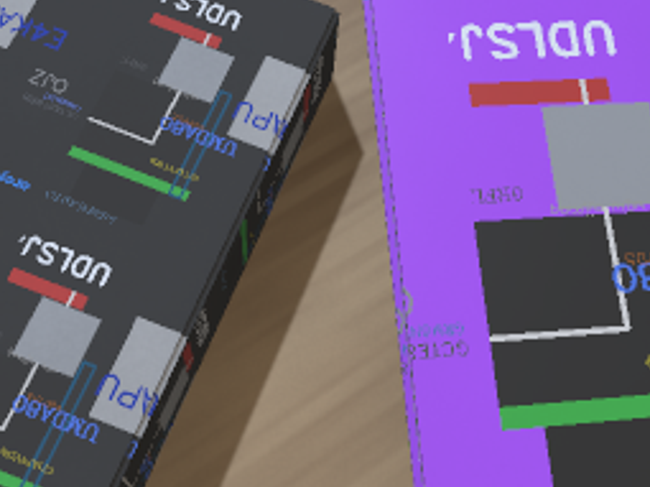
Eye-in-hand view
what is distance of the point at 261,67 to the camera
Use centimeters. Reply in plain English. That's 20.0 cm.
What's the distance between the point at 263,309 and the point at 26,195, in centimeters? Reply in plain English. About 4.9 cm apart.
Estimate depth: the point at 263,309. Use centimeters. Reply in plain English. The camera is 21.2 cm from the point at 263,309.
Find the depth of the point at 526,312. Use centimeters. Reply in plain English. 19.9 cm from the camera.
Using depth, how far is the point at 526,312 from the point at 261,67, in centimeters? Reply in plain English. Close to 6.6 cm.
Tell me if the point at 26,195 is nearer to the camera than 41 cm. Yep.
